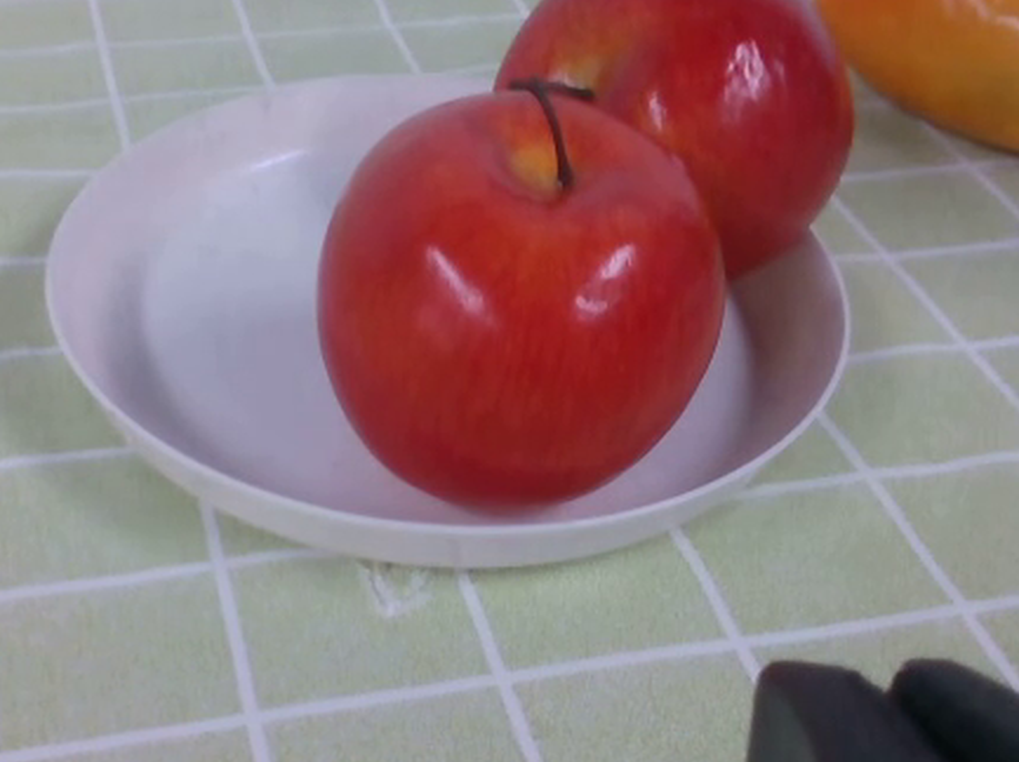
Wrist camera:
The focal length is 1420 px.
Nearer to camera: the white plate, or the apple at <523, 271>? Comparing how far the white plate and the apple at <523, 271> are from the camera, the nearer is the apple.
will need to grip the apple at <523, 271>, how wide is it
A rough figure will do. The estimated width of the apple at <523, 271> is 3 inches.
